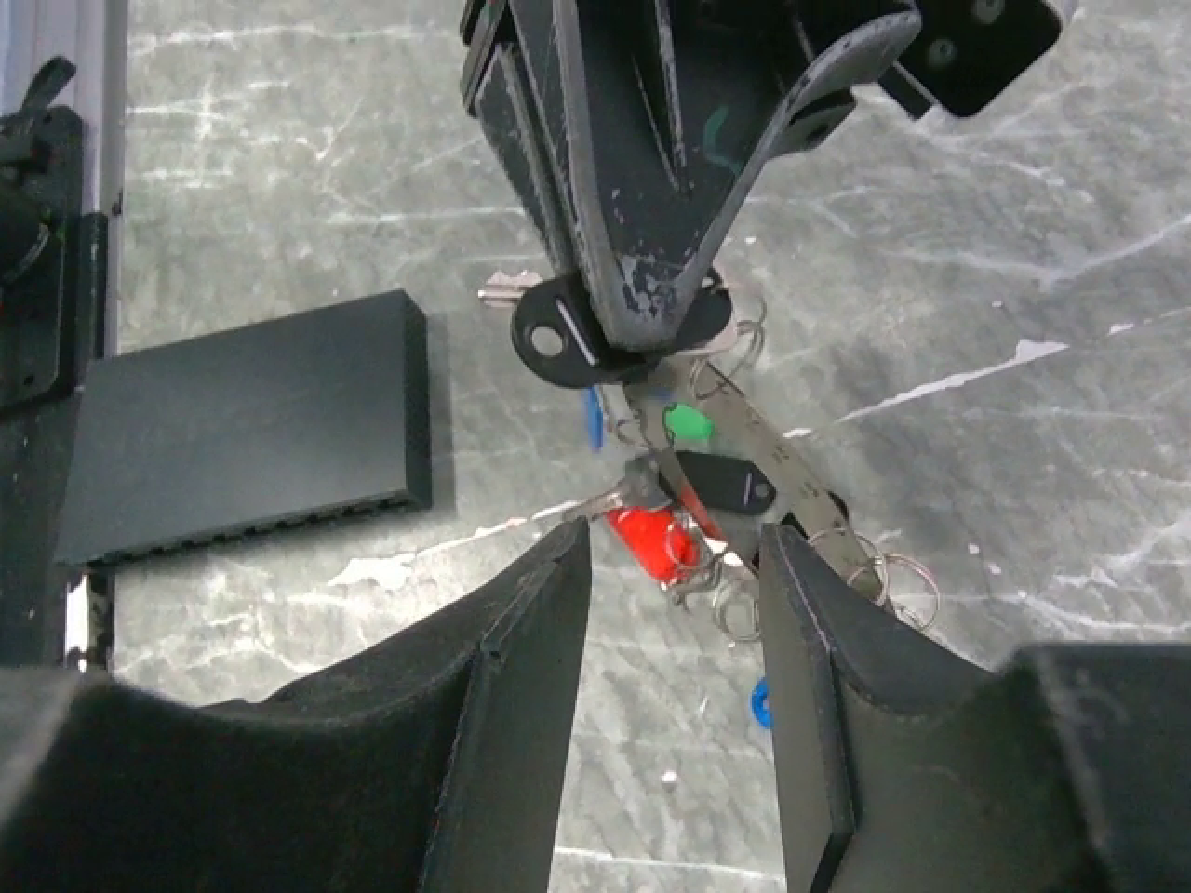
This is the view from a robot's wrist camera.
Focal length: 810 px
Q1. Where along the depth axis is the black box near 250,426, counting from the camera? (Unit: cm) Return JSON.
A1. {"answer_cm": 35.4}

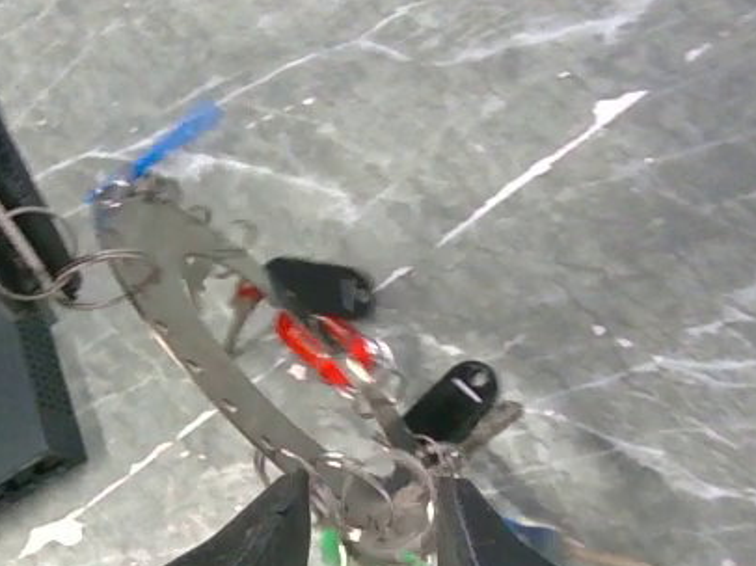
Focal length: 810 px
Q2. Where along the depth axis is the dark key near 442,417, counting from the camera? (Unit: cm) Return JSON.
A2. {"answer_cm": 30.5}

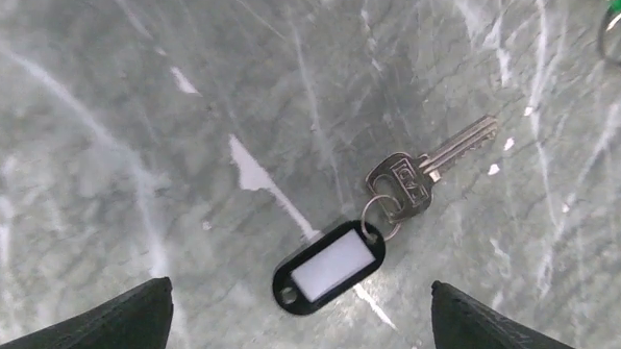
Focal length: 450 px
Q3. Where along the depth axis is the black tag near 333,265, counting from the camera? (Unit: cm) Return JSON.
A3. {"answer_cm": 17.8}

